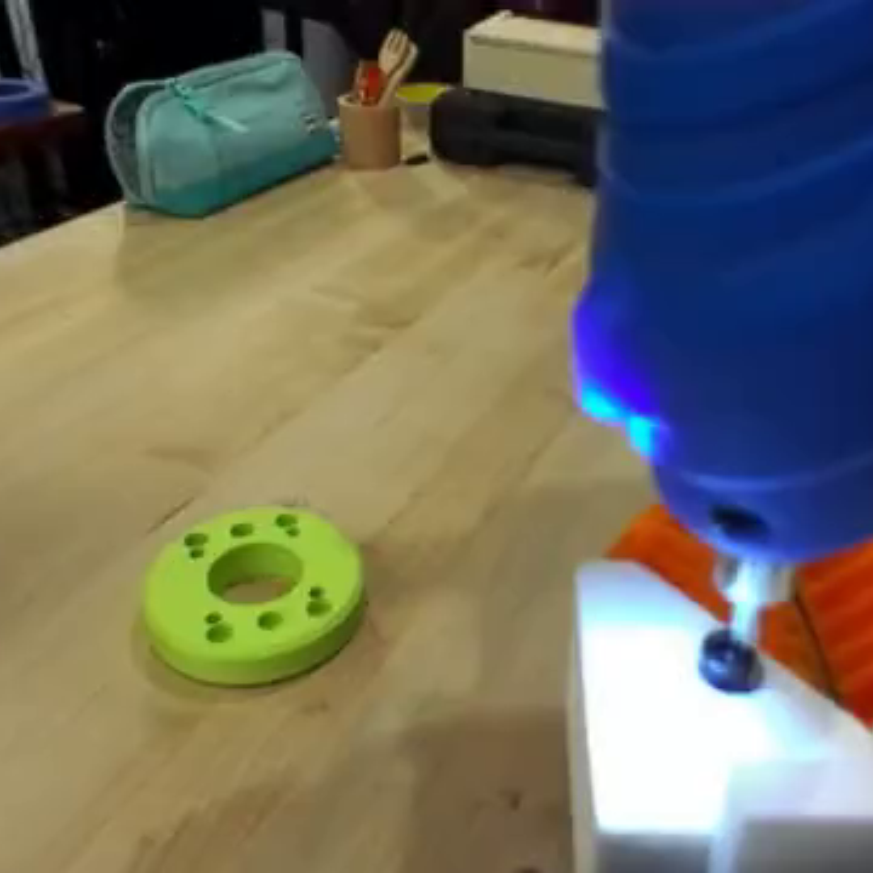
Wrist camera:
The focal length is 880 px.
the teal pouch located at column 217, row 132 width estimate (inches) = 4
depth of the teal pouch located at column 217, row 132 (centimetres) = 71
